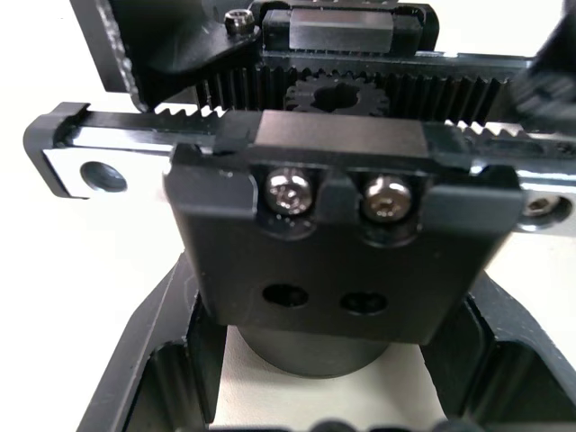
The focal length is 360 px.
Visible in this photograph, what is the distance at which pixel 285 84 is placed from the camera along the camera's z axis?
63 millimetres

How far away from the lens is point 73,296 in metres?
0.100

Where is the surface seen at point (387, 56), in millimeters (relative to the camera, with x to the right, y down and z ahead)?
(17, -28, 61)

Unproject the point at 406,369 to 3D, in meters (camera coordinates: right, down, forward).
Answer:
(0.029, 0.037, 0.087)

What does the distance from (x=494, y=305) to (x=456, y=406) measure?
0.066ft

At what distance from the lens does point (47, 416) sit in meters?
0.080

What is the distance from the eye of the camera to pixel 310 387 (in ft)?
0.276

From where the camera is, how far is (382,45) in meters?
0.062

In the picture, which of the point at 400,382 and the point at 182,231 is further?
the point at 400,382

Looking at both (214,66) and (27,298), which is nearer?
(214,66)

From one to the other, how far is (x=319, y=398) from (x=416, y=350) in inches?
1.08

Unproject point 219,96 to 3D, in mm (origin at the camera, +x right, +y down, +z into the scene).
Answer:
(-13, -22, 64)

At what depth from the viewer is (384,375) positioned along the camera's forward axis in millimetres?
86

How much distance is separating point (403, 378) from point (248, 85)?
0.247 feet

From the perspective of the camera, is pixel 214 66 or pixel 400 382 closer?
pixel 214 66

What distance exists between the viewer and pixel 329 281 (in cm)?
4.7

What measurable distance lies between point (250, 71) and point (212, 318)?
42 mm

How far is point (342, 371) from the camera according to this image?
0.271ft

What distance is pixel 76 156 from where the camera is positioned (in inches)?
2.07

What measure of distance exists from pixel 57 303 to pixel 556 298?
0.138 m
